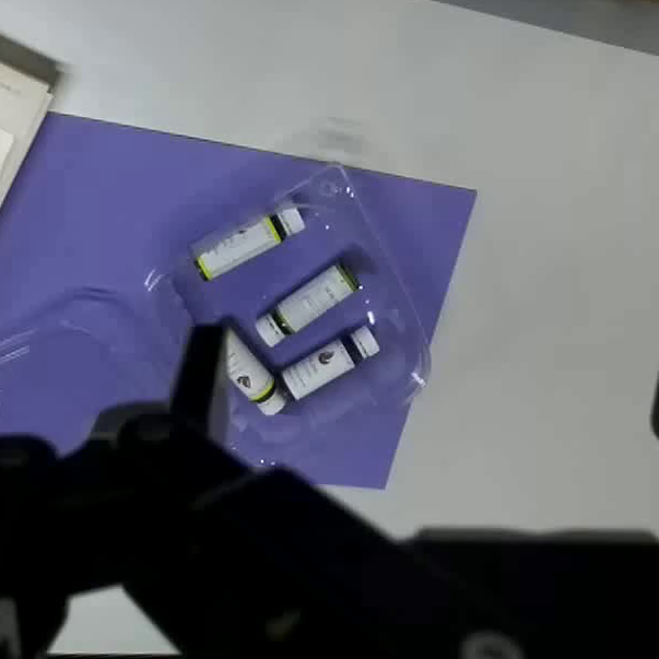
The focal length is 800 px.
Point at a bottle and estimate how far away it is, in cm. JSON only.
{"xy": [332, 283], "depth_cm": 56.1}
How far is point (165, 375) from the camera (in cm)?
59.0
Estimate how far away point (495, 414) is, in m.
0.667
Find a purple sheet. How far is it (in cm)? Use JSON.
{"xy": [114, 176], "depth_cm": 52.6}
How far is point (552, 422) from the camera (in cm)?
68.3
